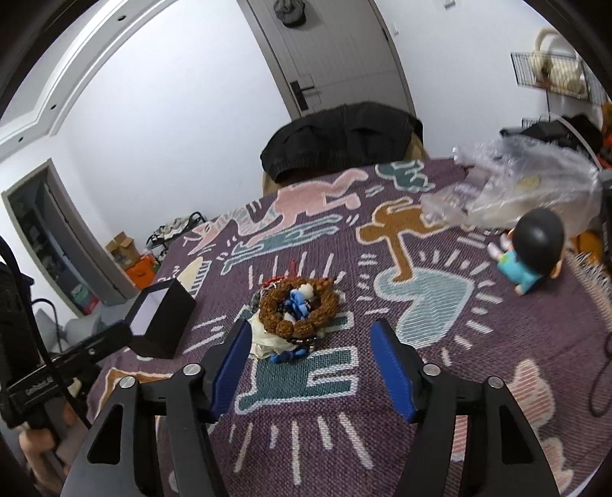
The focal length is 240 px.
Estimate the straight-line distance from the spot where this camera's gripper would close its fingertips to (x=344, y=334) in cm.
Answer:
11.3

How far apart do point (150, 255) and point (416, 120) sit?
248.7 cm

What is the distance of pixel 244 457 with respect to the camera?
0.502ft

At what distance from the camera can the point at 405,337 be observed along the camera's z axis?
200 millimetres

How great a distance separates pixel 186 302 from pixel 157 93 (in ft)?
6.21

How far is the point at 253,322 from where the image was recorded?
9.81 inches

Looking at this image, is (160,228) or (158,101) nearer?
(158,101)

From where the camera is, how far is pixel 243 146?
5.080 feet

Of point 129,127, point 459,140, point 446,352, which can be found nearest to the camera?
point 446,352

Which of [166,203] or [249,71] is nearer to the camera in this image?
[249,71]

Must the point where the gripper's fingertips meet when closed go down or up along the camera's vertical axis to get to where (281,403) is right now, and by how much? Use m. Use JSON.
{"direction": "down", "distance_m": 0.091}

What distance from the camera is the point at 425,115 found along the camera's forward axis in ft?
3.96

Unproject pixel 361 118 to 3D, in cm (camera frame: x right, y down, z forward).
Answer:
(14.8, -41.7, 57.4)

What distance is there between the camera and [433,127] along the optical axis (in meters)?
1.17

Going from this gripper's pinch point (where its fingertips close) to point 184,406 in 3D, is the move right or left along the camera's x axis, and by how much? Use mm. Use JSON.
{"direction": "left", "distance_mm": 39}

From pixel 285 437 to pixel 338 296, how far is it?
0.17 meters

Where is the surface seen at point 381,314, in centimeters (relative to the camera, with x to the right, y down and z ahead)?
(7.4, 5.3, 23.1)

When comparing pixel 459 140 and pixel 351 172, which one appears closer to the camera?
pixel 351 172

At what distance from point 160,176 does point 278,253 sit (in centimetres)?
189.7

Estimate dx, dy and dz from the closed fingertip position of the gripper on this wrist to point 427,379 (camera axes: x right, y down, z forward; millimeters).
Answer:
(40, 4, -62)

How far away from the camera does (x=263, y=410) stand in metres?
0.19

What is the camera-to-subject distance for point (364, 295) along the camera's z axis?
0.850ft

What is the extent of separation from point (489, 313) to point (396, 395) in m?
0.18

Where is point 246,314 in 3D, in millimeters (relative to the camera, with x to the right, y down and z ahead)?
(-84, 69, 302)

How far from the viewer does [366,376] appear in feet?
0.61

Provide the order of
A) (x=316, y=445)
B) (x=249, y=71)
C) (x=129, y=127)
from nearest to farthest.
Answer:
(x=316, y=445) < (x=249, y=71) < (x=129, y=127)

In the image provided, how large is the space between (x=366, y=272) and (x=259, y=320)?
0.14m
